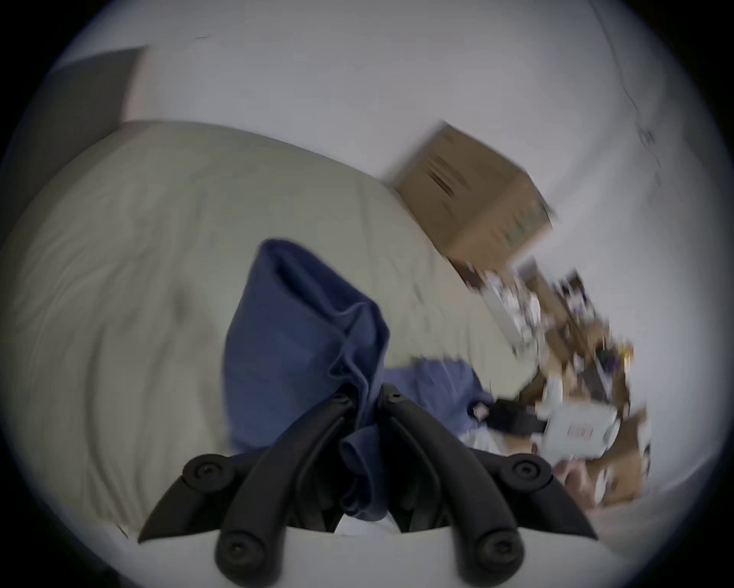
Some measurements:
distance from camera to the spot at pixel (482, 285) - 0.96m.
distance from camera to the spot at pixel (502, 194) - 0.64m.
distance from camera to the spot at pixel (528, 178) - 0.59m.
distance from camera to the spot at pixel (525, 136) - 0.96m.
distance from camera to the spot at pixel (357, 140) - 0.89m.
